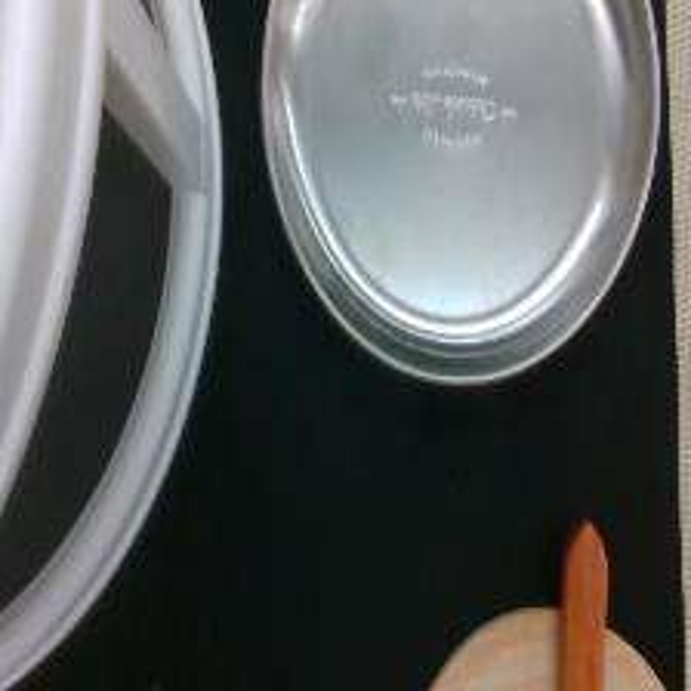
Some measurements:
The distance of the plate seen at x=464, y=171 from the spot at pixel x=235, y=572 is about 0.153 m.
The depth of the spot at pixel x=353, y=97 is 0.333 m.
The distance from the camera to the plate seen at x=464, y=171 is 0.333 m.
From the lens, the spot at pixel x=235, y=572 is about 0.326 m away.
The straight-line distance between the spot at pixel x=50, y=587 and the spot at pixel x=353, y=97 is 0.184 m.
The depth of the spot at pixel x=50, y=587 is 0.301 m.
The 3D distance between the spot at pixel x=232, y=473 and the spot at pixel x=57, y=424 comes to 0.072 m.
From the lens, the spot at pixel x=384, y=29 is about 0.335 m away.
